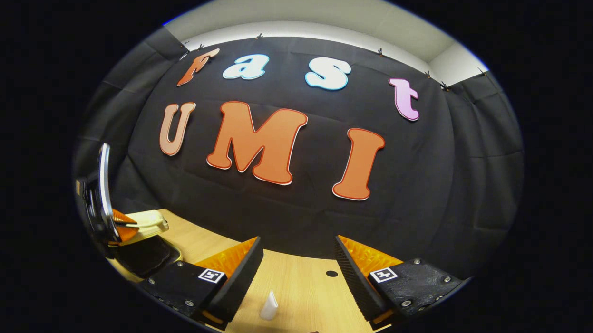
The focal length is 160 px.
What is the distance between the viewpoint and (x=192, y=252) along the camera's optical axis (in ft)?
1.306

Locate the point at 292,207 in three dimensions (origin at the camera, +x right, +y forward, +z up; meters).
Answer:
(-0.014, 0.561, -0.175)

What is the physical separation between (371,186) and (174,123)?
0.963 meters

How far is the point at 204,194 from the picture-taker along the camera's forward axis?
57.6 cm

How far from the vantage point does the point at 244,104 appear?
560mm

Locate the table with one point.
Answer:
[305,290]

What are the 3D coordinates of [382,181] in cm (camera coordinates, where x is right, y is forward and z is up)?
(34.2, 53.9, -6.6)

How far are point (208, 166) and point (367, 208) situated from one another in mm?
678

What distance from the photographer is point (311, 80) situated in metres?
0.561

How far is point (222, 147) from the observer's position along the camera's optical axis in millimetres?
556

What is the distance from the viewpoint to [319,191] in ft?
1.810

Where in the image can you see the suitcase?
(145, 252)

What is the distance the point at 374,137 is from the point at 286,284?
710 mm

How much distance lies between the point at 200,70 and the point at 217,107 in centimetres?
41.2

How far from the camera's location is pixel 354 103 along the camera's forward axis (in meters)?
0.547

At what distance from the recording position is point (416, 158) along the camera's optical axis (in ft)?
1.728
